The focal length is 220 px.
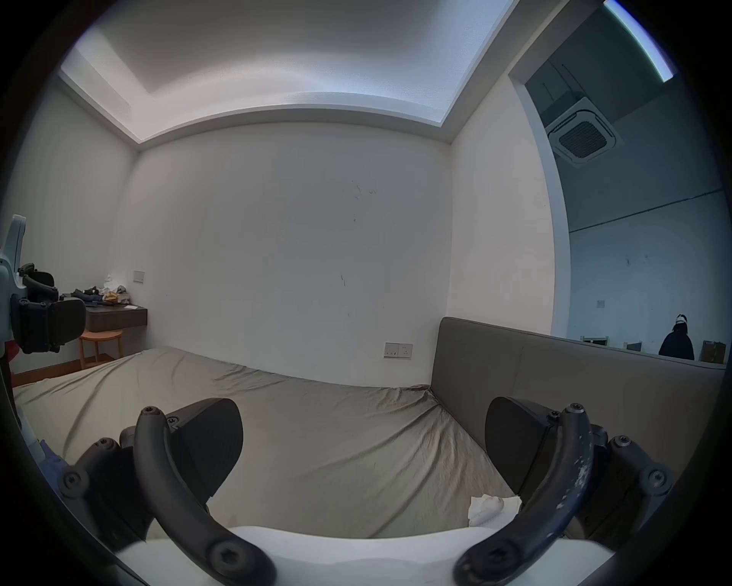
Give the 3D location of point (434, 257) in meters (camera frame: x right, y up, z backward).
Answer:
(0.447, 0.236, -1.361)

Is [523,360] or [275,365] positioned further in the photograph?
[275,365]

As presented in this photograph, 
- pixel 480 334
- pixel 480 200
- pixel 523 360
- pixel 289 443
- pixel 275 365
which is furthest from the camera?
pixel 275 365

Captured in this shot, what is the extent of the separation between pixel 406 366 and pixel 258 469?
1057 mm

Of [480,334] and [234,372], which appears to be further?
[234,372]

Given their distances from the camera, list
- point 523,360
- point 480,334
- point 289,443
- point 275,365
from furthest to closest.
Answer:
1. point 275,365
2. point 480,334
3. point 289,443
4. point 523,360

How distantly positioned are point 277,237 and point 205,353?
962 millimetres

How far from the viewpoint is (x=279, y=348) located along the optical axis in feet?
4.165

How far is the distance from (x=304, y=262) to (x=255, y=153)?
3.192 ft

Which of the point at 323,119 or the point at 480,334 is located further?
the point at 323,119

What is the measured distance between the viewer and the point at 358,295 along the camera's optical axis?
1318 mm

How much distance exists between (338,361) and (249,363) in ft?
1.982

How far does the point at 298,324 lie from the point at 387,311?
55.6 cm

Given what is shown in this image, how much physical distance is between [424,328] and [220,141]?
218.4 centimetres

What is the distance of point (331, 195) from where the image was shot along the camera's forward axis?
131.6 cm

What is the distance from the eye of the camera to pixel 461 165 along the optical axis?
1251 mm

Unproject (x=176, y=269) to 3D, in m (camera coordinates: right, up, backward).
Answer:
(-1.417, 0.178, -1.205)

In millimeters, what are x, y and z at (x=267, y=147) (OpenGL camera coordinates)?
(-741, 1098, -1281)

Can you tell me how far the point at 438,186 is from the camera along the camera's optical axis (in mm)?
1373

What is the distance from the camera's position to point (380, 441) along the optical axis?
0.733 m

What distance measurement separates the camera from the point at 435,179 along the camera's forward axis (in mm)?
1372

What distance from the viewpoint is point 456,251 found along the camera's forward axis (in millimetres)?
1299

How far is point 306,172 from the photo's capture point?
4.281 feet
